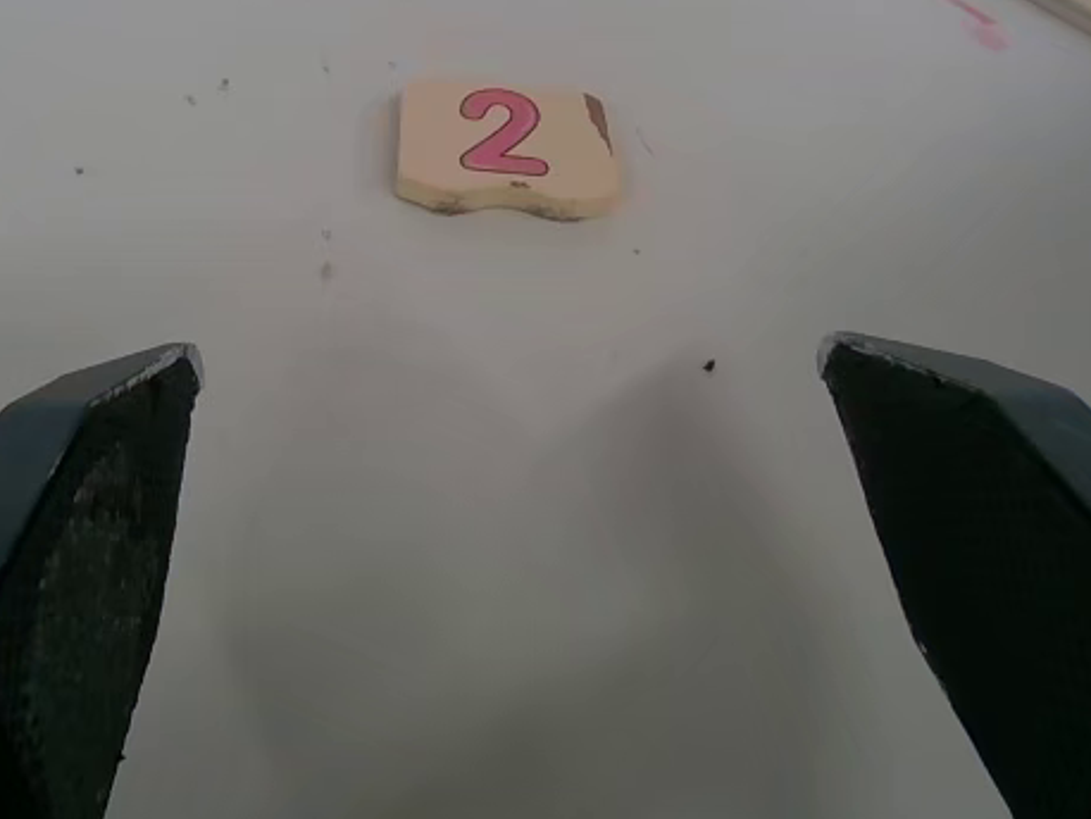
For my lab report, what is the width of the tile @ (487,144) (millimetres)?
about 36 millimetres
